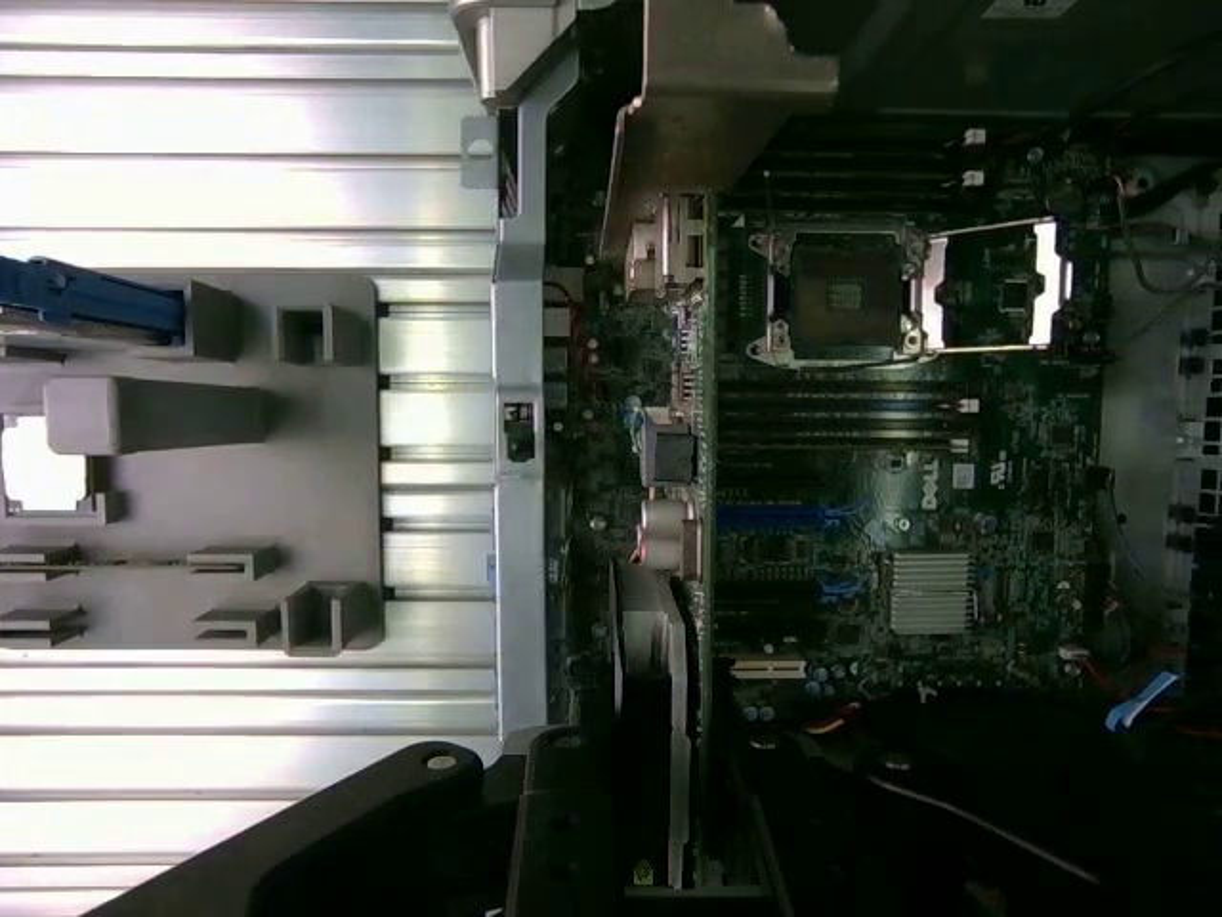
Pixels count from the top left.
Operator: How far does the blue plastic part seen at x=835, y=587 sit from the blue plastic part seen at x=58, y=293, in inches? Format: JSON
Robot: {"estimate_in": 14.7}
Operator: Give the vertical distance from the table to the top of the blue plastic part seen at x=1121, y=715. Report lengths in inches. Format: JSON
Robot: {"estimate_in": 4.2}
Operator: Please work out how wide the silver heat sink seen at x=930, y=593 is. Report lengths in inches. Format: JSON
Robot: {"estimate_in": 1.7}
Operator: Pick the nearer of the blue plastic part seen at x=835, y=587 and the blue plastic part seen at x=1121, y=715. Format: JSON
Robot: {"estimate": "blue plastic part seen at x=1121, y=715"}
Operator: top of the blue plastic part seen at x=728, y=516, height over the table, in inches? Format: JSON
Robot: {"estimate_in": 0.8}
